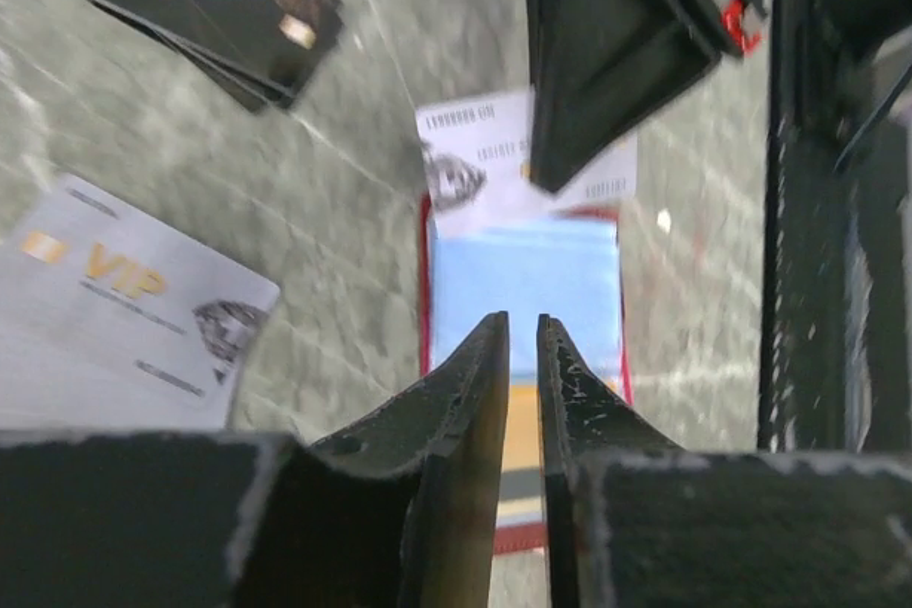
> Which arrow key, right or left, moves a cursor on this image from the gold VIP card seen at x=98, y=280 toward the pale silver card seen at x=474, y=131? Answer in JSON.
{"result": "right"}
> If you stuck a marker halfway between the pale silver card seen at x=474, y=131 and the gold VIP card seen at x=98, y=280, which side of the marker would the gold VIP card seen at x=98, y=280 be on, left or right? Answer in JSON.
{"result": "left"}
